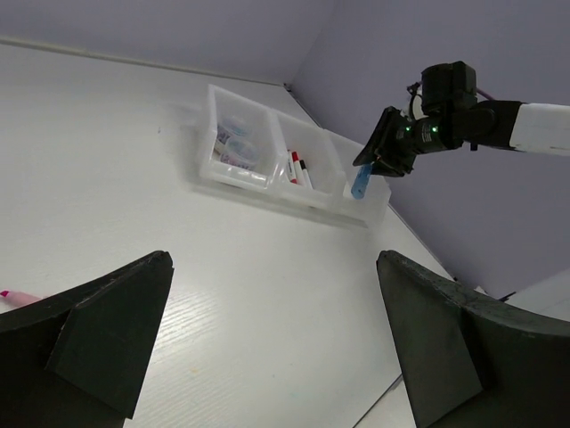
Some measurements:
Prompt: For pixel (114,320) and pixel (134,231), whose distance to the camera is larger?
Response: pixel (134,231)

Prompt: Between pixel (320,224) and pixel (77,277), what's the distance, in cm? Roughly is fine. Number only.
Response: 38

Prompt: Given pixel (543,28) and pixel (71,256), return the one closer to the camera.
Response: pixel (71,256)

Prompt: What depth does the camera see pixel (317,389) at, in cm? Roughly is fine. Number only.
Response: 40

